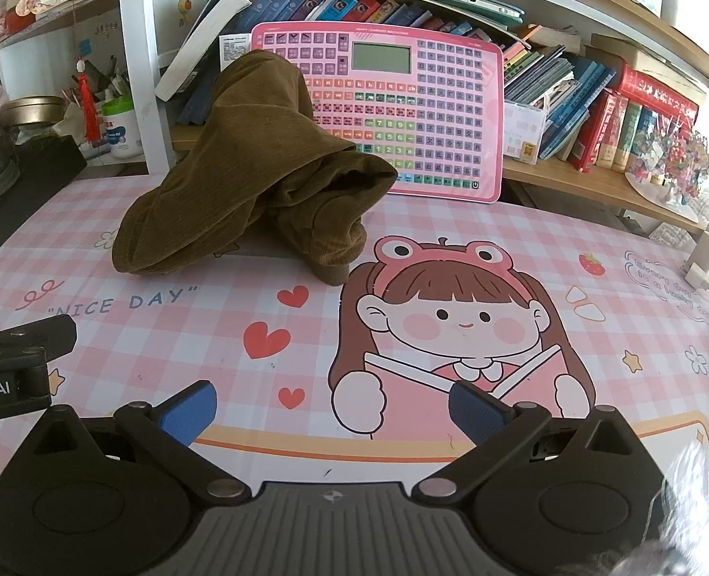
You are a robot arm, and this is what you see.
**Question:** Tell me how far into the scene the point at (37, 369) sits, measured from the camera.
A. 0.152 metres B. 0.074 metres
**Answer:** B

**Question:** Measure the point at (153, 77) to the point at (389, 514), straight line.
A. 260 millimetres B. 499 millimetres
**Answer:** B

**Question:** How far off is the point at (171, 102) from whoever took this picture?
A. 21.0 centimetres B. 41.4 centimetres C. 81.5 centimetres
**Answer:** B

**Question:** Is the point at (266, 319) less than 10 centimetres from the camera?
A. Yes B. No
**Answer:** B

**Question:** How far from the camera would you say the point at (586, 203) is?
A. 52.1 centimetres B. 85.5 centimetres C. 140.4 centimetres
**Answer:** A

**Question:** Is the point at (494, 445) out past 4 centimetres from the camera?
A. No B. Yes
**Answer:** B

